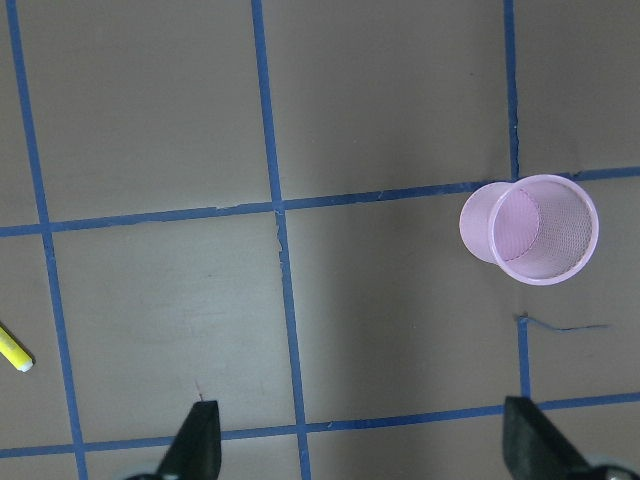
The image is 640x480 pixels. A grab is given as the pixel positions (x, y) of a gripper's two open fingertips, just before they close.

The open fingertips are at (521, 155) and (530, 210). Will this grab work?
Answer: Yes

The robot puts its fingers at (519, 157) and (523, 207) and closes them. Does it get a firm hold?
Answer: Yes

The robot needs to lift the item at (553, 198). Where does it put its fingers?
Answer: [[518, 243], [526, 303]]

